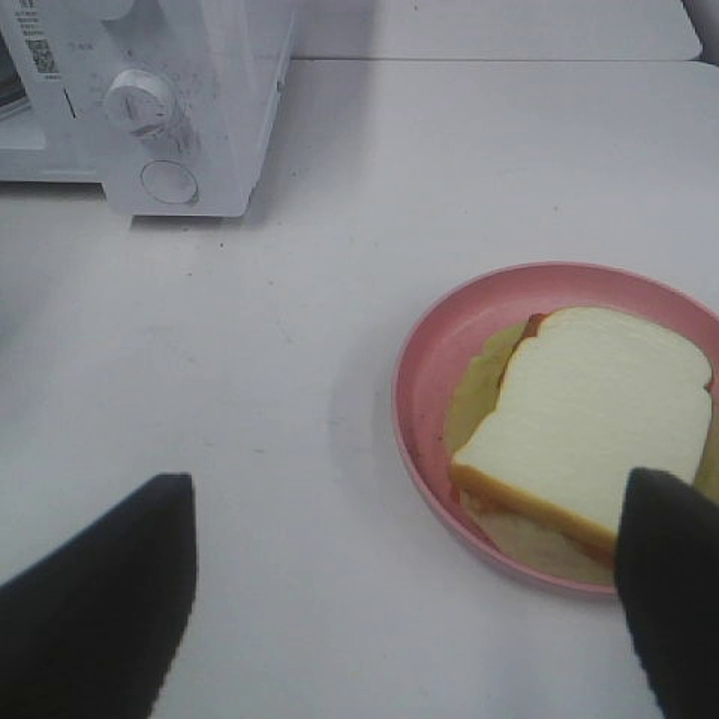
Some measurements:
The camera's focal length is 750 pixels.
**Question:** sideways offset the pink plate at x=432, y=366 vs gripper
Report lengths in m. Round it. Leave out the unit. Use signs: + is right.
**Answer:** +0.02

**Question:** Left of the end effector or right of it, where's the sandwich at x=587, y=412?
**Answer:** right

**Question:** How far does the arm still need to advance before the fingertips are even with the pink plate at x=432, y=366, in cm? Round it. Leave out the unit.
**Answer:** 30

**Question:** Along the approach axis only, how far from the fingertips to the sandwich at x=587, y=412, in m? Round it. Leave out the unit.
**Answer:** 0.23

